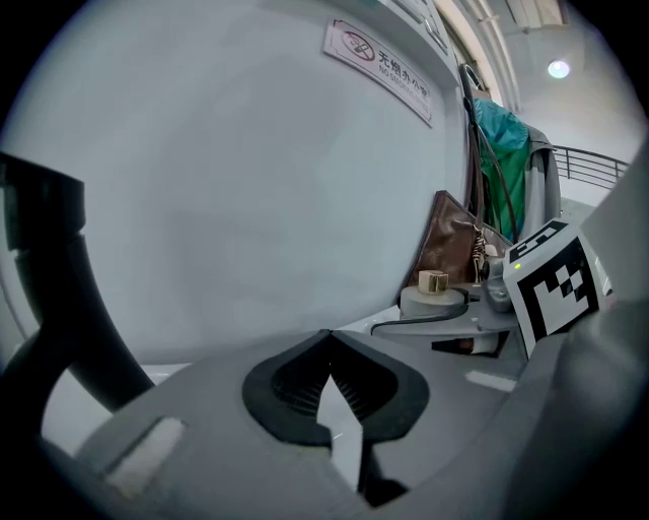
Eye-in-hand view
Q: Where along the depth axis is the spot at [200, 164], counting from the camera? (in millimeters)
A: That's 92 millimeters.
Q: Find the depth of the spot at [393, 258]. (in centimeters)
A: I'd say 24.5 centimeters.
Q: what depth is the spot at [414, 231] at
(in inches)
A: About 10.1 inches.
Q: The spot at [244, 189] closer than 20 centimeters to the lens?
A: Yes.
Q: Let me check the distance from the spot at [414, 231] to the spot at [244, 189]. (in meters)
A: approx 0.270 meters
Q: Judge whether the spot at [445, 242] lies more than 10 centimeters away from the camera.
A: Yes.
